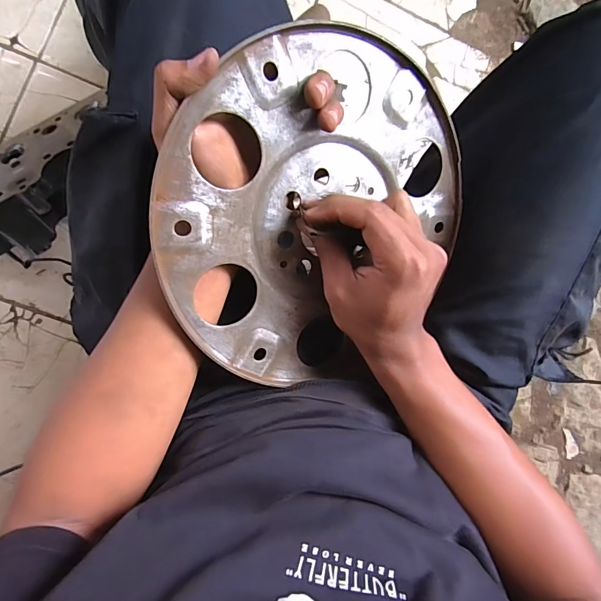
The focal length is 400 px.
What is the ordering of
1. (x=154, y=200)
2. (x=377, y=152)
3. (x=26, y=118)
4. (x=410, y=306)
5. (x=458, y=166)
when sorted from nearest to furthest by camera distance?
(x=154, y=200)
(x=410, y=306)
(x=377, y=152)
(x=458, y=166)
(x=26, y=118)

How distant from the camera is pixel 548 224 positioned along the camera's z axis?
1.048 ft

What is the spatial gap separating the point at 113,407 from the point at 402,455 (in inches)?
8.45

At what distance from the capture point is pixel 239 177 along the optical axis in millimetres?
276

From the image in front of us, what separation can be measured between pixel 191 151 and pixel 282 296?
12.4 centimetres

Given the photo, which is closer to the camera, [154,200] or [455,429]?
[154,200]

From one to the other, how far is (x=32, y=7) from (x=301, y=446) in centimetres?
86.7

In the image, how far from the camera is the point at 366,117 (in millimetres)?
300

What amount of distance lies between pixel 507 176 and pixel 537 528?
0.929 feet

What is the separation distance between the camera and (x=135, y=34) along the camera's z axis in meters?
0.276

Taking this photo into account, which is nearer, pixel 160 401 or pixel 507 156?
pixel 160 401

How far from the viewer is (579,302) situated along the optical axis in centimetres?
34.5

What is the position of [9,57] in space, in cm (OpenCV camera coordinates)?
(-49.5, -41.3, 67.3)

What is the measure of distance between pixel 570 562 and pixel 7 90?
0.967 meters

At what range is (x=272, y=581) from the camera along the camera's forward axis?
23.2 cm

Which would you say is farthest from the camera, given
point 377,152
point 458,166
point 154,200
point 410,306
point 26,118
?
point 26,118

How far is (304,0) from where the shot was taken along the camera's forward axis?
0.768 m

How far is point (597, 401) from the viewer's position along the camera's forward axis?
864 millimetres

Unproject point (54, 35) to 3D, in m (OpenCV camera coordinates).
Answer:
(-0.430, -0.463, 0.693)

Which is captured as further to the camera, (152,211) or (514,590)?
(514,590)

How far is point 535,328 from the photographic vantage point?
0.345 m

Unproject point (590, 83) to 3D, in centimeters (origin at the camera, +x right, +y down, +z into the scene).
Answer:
(21.7, -16.2, 29.6)

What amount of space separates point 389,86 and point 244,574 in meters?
0.344
